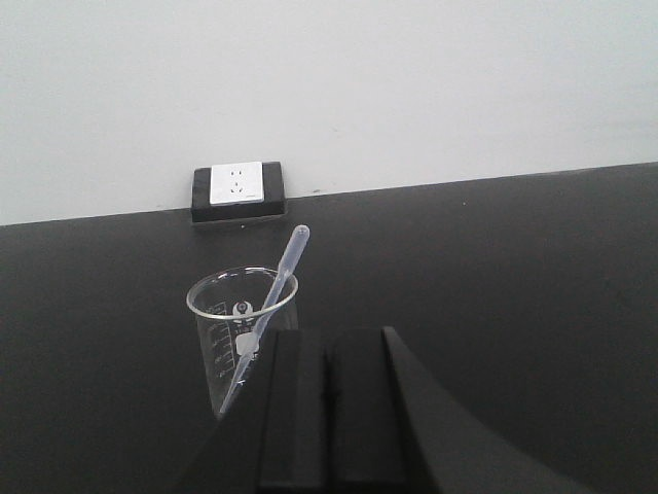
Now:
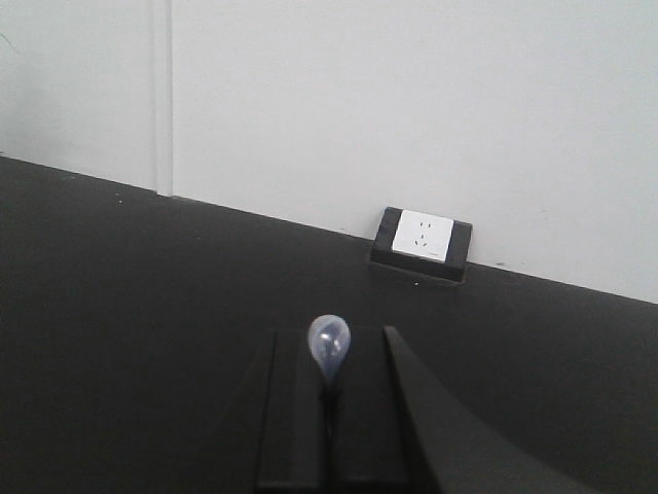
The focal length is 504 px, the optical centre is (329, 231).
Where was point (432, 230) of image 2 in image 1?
[243, 175]
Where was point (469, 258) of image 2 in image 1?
[288, 194]
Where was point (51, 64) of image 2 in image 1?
out of view
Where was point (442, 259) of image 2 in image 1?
[261, 198]
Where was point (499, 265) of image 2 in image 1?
[315, 192]
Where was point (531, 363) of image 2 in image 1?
[355, 249]
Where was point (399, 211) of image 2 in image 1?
[208, 169]
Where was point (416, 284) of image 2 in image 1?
[243, 226]
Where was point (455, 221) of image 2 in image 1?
[263, 163]
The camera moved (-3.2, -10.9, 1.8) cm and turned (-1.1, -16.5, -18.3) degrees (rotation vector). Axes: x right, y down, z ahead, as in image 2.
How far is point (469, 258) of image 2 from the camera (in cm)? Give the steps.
Match in image 1: (288, 194)
Lens distortion: small
Corrected for the turn = (288, 194) rotated by (1.1, 16.5, 18.3) degrees = (448, 196)
Shift in y = 196 - 258 = -62 px
Pixels from centre = 196 - 231 = -35 px
Depth = (focal length * move down - pixels from centre * move ahead) / shift = (504 * (-10.9) - (-35) * 1.8) / (-62) = (-5493.6 - (-63)) / (-62) = -5430.6 / (-62) = 87.6 cm
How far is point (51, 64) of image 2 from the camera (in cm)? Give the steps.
Match in image 1: out of view, so can't triangulate
Depth ~ 96.7 cm
